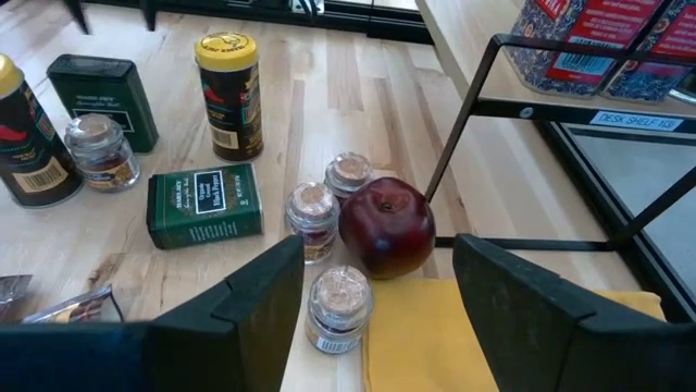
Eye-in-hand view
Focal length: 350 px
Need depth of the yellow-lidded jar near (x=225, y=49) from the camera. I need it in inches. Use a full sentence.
The estimated depth of the yellow-lidded jar near (x=225, y=49) from the camera is 10.6 inches.

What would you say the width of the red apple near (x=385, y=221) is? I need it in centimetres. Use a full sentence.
The breadth of the red apple near (x=385, y=221) is about 6.1 centimetres.

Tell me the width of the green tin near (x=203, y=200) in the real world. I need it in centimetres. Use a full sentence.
To grasp the green tin near (x=203, y=200), the gripper must open about 8.1 centimetres.

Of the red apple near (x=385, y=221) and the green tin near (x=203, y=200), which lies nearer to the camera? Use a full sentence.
From the camera's viewpoint, the closer of the red apple near (x=385, y=221) and the green tin near (x=203, y=200) is the red apple.

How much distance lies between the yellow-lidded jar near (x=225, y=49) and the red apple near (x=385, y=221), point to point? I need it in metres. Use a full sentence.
Going straight from the yellow-lidded jar near (x=225, y=49) to the red apple near (x=385, y=221) covers 0.180 metres.

